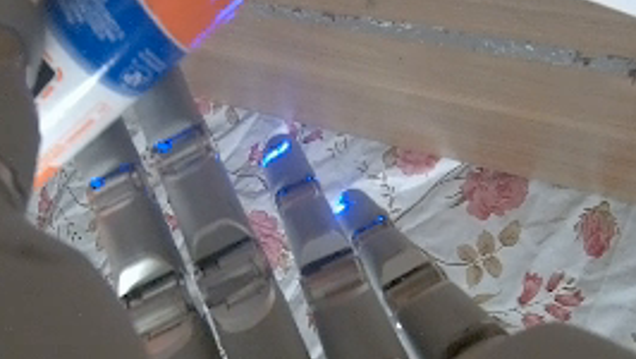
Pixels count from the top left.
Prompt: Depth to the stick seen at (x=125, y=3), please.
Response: 106 millimeters

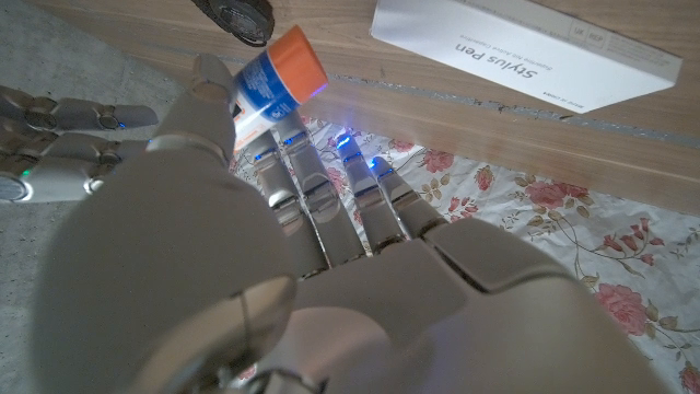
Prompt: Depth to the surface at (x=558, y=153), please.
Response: 336 millimeters

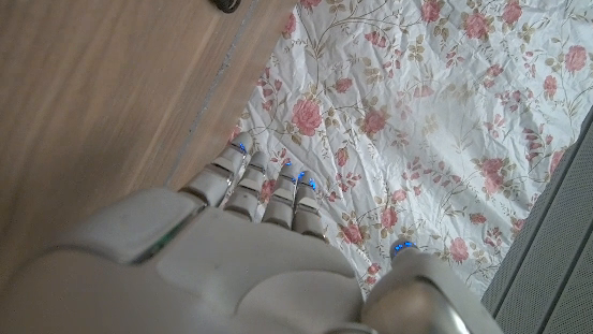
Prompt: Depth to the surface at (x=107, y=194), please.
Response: 212 millimeters

